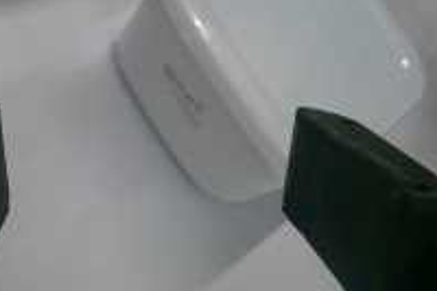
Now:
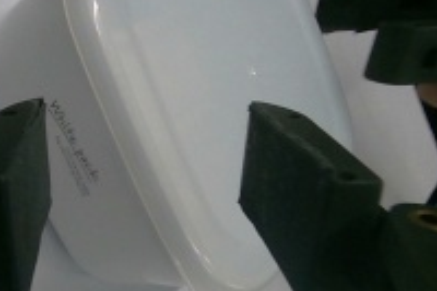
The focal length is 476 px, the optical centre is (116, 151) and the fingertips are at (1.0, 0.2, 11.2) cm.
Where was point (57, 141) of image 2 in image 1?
[171, 92]
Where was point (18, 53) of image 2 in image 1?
[139, 43]
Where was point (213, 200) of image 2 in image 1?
[287, 111]
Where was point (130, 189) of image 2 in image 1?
[225, 110]
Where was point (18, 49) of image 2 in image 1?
[139, 40]
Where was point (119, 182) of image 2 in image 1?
[219, 110]
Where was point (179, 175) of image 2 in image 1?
[258, 94]
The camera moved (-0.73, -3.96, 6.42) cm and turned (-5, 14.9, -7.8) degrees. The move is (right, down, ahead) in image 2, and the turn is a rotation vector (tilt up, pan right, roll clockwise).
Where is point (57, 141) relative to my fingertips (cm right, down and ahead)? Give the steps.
In image 1: (171, 92)
Lens distortion: small
With the camera's turn undone = (171, 92) rotated by (5, -14.9, 7.8) degrees = (57, 49)
Shift in y = 49 - 141 = -92 px
Pixels from centre = 49 - 151 = -102 px
Depth = (focal length · move down - pixels from centre · move ahead) / shift = (476 · (-3.96) - (-102) · 6.42) / (-92) = (-1884.96 - (-654.84)) / (-92) = -1230.12 / (-92) = 13.4 cm
Right of the camera = (x - centre x) · depth / focal length = (57 - 116) · 13.4 / 476 = -1.7 cm
Down from the camera = (y - centre y) · depth / focal length = (141 - 151) · 13.4 / 476 = -0.3 cm
From the fingertips = (right, down, depth) - fingertips = (-1.7, -0.3, 13.4) - (1.0, 0.2, 11.2) = (-2.7, -0.5, 2.2) cm
Is that point where the fingertips would close? no
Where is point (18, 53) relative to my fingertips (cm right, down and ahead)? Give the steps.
In image 1: (139, 43)
Lens distortion: small
With the camera's turn undone = (139, 43) rotated by (5, -14.9, 7.8) degrees = (31, -8)
Shift in y = -8 - 53 = -61 px
Pixels from centre = -8 - 151 = -159 px
Depth = (focal length · move down - pixels from centre · move ahead) / shift = (476 · (-3.96) - (-159) · 6.42) / (-61) = (-1884.96 - (-1020.78)) / (-61) = -864.18 / (-61) = 14.2 cm
Right of the camera = (x - centre x) · depth / focal length = (18 - 116) · 14.2 / 476 = -2.9 cm
Down from the camera = (y - centre y) · depth / focal length = (53 - 151) · 14.2 / 476 = -2.9 cm
From the fingertips = (right, down, depth) - fingertips = (-2.9, -2.9, 14.2) - (1.0, 0.2, 11.2) = (-3.9, -3.1, 3.0) cm
Is that point where the fingertips would close? no
